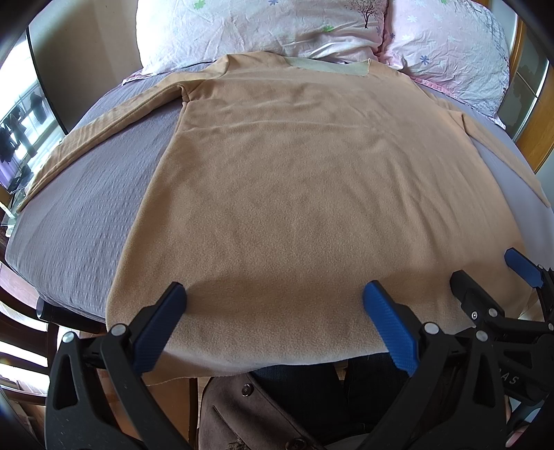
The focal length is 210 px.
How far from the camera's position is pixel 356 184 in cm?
15.3

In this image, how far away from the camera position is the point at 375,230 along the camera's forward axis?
0.437ft

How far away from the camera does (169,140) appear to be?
18.9 cm

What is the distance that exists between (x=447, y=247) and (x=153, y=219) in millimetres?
221

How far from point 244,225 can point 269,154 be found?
0.225 feet

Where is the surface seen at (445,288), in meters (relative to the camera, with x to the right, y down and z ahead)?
(0.118, 0.043, 0.109)

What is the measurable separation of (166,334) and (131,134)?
24.3 cm

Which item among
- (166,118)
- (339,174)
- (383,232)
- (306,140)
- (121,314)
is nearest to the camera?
(121,314)

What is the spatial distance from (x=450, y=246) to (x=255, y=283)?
15.0 centimetres

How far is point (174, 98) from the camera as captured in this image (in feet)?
0.729

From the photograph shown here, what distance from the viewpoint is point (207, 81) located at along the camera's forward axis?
0.219 m

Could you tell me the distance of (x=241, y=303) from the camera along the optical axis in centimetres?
11.0

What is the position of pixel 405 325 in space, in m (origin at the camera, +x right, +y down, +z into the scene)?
(0.052, 0.040, 0.067)

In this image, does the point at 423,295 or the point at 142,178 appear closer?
the point at 423,295

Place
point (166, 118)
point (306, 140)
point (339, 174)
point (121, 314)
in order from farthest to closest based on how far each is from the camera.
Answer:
point (166, 118) → point (306, 140) → point (339, 174) → point (121, 314)

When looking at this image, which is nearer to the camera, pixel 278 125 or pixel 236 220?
pixel 236 220

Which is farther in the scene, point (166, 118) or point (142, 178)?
point (166, 118)

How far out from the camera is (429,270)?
116 millimetres

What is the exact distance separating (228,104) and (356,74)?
25.9cm

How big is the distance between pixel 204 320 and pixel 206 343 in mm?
13

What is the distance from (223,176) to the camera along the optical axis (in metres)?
0.156

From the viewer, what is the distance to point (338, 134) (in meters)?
0.185

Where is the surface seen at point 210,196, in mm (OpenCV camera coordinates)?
(-47, -22, 146)
